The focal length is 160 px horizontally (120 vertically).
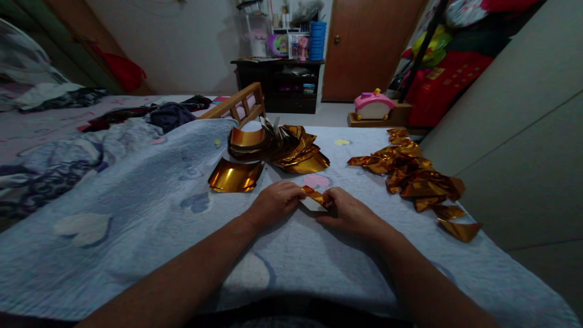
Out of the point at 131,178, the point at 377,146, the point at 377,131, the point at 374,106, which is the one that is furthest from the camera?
the point at 374,106

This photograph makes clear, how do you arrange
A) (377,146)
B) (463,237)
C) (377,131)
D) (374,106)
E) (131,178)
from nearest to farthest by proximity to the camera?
(463,237) < (131,178) < (377,146) < (377,131) < (374,106)

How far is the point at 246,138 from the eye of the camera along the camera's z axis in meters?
0.471

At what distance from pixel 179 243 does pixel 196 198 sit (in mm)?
113

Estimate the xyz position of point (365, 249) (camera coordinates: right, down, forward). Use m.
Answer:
(0.125, 0.187, 0.284)

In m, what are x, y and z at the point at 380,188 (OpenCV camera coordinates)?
(0.220, 0.080, 0.399)

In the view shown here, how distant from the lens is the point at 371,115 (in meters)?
1.097

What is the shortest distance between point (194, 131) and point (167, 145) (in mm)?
112

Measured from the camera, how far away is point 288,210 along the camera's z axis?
12.94 inches

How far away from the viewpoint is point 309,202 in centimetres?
35.0

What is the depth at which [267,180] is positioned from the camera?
0.430m

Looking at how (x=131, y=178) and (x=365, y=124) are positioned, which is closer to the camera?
(x=131, y=178)

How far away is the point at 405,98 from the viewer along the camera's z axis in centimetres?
103.0

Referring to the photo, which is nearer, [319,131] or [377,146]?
[377,146]

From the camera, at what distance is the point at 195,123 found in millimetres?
526

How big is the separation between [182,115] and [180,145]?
8.34 inches

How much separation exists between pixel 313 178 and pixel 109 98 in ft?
5.946

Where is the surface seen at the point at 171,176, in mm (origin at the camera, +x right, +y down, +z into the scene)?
(-324, 45, 456)

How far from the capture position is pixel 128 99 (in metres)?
1.212

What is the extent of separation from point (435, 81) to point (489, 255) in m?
1.083

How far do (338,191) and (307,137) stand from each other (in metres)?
0.275

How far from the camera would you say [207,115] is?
1.969 ft

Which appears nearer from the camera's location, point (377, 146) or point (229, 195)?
point (229, 195)
